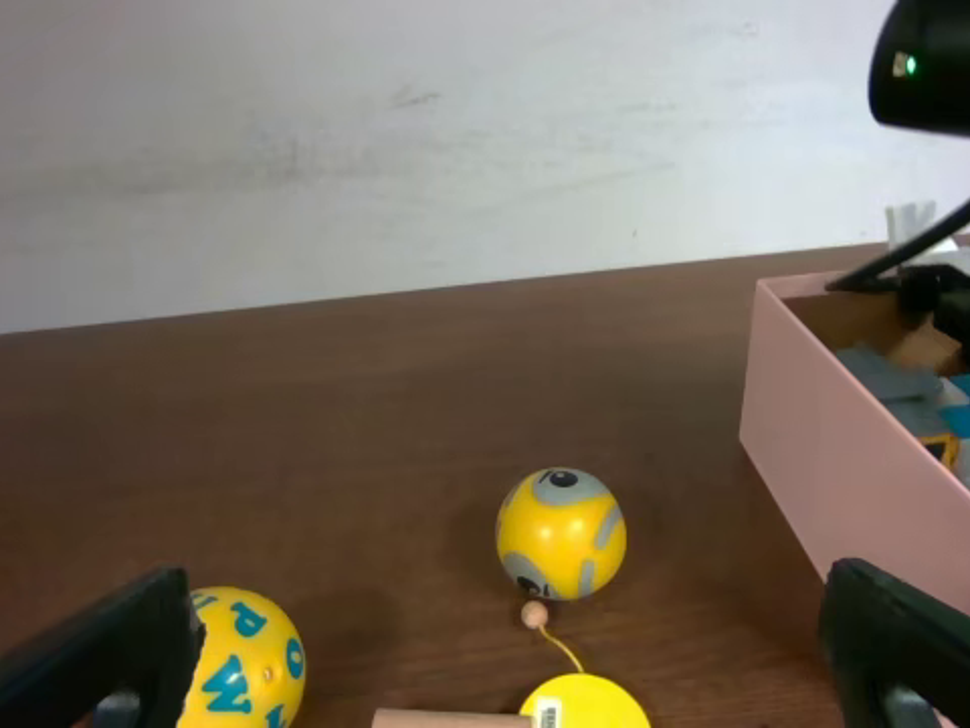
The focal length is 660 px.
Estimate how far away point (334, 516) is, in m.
0.36
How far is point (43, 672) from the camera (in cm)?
6.6
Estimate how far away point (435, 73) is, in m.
0.53
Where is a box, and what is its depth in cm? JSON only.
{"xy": [880, 506], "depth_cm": 24.3}
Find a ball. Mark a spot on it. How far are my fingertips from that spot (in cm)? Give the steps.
Where the fingertips would meet: at (508, 598), depth ≈ 9.5 cm
Ball: at (560, 524), depth ≈ 27.0 cm
Forward = object depth − fingertip depth = 27.0 − 9.5 = 17.5 cm
Right of the fingertips ≈ 2.0 cm
Down from the fingertips ≈ 3.1 cm
Total distance = √(forward² + right² + down²) = √(17.5² + 2.0² + 3.1²) = 17.9 cm
